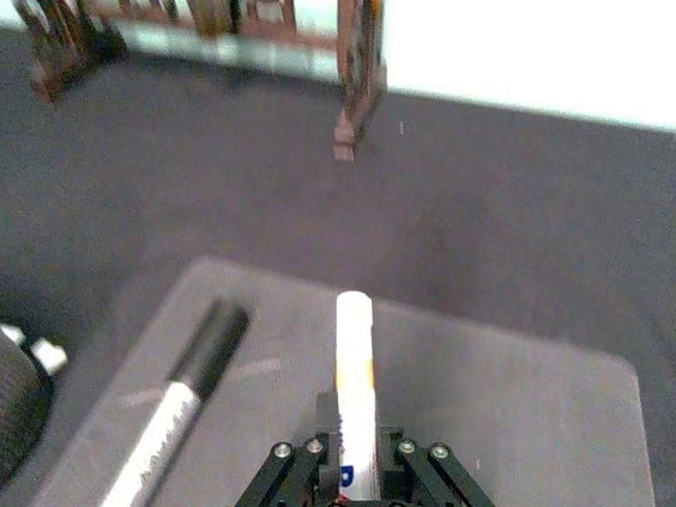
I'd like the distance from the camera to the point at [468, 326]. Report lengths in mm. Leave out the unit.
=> 232
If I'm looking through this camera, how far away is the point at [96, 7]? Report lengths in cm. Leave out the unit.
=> 35.6
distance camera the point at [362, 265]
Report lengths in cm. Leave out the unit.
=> 25.9
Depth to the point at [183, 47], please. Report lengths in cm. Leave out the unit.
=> 42.8
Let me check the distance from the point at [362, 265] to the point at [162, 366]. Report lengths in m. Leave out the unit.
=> 0.114
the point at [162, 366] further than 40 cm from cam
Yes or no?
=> No.
